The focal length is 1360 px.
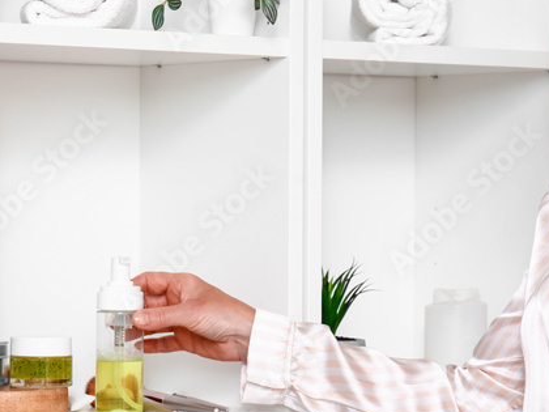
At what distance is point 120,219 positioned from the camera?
176cm

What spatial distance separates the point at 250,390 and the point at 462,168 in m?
0.58

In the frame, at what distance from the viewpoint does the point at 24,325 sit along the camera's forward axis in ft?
5.59

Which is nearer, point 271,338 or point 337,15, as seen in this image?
point 271,338

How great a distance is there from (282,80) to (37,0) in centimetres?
28

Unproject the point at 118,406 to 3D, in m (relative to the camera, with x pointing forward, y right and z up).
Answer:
(1.47, -0.17, -0.22)

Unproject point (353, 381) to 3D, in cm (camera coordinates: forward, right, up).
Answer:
(151, 9, -20)

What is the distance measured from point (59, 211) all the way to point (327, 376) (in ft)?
1.48

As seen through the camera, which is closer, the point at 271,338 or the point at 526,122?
the point at 271,338

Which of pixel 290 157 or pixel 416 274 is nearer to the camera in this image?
pixel 290 157

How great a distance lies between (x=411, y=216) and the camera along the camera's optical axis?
1997 millimetres

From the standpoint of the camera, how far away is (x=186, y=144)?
1.67 meters

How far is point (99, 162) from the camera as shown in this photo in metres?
1.75

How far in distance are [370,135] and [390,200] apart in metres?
0.10

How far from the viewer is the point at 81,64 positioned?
1745 mm

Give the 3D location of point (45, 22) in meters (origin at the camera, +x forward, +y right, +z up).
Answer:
(1.45, -0.24, 0.19)

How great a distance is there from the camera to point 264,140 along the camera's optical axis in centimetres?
153

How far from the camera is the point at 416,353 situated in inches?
78.6

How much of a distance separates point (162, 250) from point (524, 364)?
0.48m

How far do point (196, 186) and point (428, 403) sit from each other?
383 millimetres

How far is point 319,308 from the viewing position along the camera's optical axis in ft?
4.99
